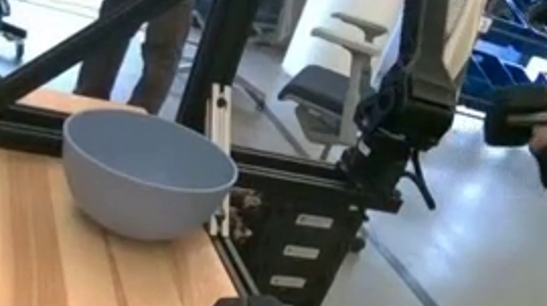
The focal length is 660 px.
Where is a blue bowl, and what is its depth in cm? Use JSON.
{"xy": [132, 189], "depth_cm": 49.2}
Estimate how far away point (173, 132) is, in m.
0.610
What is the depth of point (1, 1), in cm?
319.9
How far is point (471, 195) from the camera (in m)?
3.859
